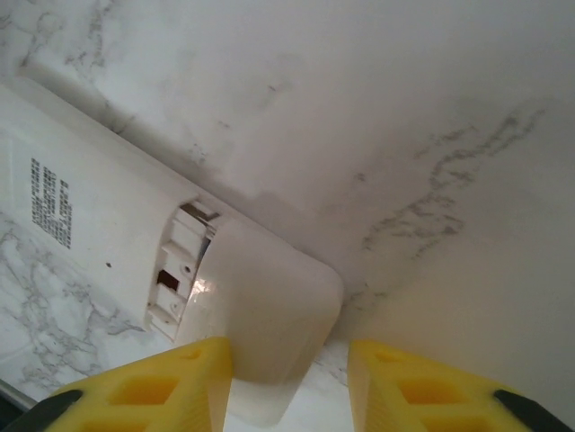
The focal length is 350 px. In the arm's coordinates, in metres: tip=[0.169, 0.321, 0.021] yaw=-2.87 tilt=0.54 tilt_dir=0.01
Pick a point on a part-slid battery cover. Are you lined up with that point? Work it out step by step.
Part-slid battery cover: pixel (270, 315)
Where the gripper would land: (289, 355)
Offset right in the image ≈ -0.002 m
Offset up in the image ≈ 0.014 m
Image right, in the arm's axes = (cos(yaw), sin(yaw)) = (cos(-2.87), sin(-2.87)) = (-0.963, -0.268)
Image up, in the arm's axes = (-sin(yaw), cos(yaw)) = (0.268, -0.963)
Move = offset right × image right + offset up × image up = -0.002 × (-0.963, -0.268) + 0.014 × (0.268, -0.963) = (0.006, -0.013) m
New position = tip + move = (0.169, 0.321) + (0.006, -0.013) = (0.175, 0.308) m
Length of the move = √(0.006² + (-0.013)²) = 0.014 m
Lined up (within 0.02 m)? 0.014 < 0.02, so yes
